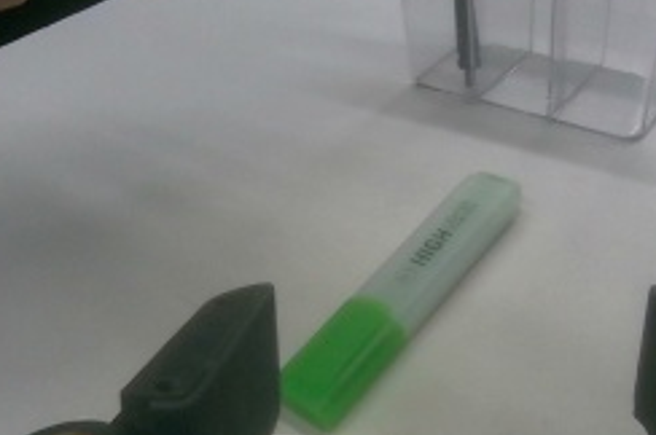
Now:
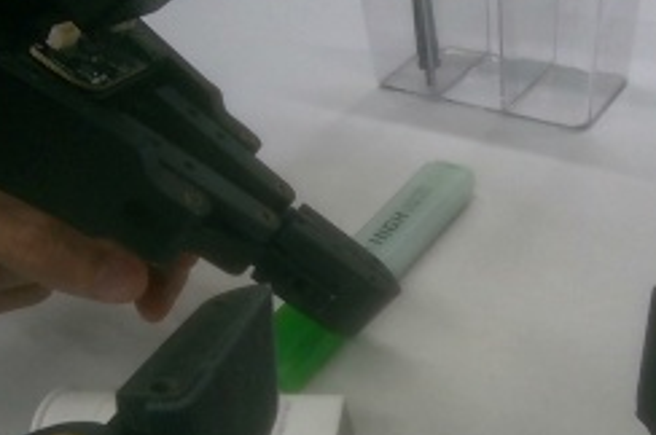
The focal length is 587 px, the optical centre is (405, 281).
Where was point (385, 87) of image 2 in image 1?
[421, 85]
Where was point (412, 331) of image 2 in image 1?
[456, 363]
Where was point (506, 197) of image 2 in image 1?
[554, 213]
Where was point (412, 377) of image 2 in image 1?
[457, 415]
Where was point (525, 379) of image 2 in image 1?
[581, 424]
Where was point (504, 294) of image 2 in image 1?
[554, 323]
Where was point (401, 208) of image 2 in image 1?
[444, 225]
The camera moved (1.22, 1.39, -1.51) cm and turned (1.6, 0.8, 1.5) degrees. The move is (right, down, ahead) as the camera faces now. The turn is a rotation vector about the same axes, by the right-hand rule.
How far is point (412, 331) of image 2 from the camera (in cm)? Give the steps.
Same point in image 1: (456, 363)
Lens distortion: small
With the camera's turn undone = (456, 363) rotated by (-1.6, -0.8, -1.5) degrees = (450, 378)
Disparity in y = 378 - 331 = 47 px
Pixels from centre = 378 - 281 = 97 px
Depth = (focal length * move down - pixels from centre * move ahead) / disparity = (587 * 1.39 - 97 * (-1.51)) / 47 = (815.93 - (-146.47)) / 47 = 962.4 / 47 = 20.5 cm
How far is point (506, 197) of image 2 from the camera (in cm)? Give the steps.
Same point in image 1: (554, 213)
Lens distortion: small
With the camera's turn undone = (554, 213) rotated by (-1.6, -0.8, -1.5) degrees = (543, 226)
Disparity in x = 543 - 506 = 37 px
Pixels from centre = 543 - 405 = 138 px
Depth = (focal length * move right - pixels from centre * move ahead) / disparity = (587 * 1.22 - 138 * (-1.51)) / 37 = (716.14 - (-208.38)) / 37 = 924.52 / 37 = 25.0 cm
